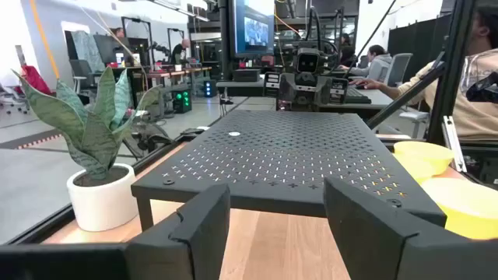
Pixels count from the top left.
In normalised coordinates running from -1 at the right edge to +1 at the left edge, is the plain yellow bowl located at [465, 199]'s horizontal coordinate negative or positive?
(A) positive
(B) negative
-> (B)
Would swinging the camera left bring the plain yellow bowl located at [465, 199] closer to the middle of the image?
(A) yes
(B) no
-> (B)
